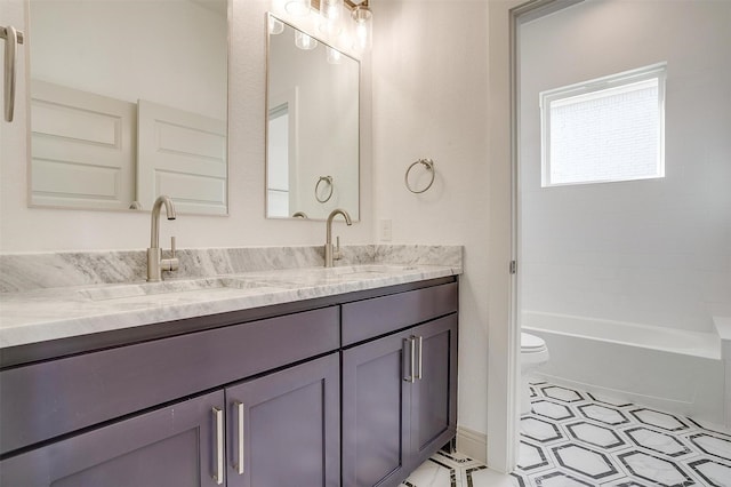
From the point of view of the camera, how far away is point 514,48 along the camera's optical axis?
5.32 feet

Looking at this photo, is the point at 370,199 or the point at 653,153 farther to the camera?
the point at 653,153

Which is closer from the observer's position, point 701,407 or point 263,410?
point 263,410

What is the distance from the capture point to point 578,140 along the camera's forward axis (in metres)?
3.08

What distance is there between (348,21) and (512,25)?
34.3 inches

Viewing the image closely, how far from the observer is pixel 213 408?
83 centimetres

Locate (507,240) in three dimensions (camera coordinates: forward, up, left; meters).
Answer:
(1.60, 0.01, -0.60)

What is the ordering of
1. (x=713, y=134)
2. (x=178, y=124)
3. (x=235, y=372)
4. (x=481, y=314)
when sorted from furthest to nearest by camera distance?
(x=713, y=134) → (x=481, y=314) → (x=178, y=124) → (x=235, y=372)

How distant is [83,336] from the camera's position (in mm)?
657

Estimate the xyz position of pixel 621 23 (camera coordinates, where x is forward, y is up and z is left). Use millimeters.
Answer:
(2750, 1589, -1853)

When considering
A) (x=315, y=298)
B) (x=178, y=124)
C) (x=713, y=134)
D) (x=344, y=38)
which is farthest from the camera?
(x=713, y=134)

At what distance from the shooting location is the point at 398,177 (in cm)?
204

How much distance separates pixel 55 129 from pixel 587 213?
322cm

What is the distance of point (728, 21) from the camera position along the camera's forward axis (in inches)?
94.0

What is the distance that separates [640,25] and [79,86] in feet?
11.0

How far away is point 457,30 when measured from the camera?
180 cm

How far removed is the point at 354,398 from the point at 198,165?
100 cm

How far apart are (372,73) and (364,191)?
678mm

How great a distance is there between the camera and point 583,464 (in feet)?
5.41

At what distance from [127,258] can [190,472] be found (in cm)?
70

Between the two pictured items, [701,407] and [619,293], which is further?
[619,293]

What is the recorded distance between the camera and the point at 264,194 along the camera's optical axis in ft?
5.32

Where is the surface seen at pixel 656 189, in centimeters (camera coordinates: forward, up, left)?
(267, 38, -204)
